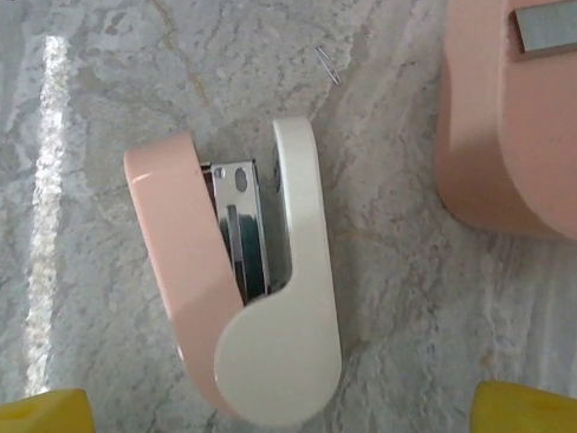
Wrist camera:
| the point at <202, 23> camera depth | 12 cm |
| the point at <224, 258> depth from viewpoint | 10 cm |
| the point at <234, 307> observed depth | 10 cm |
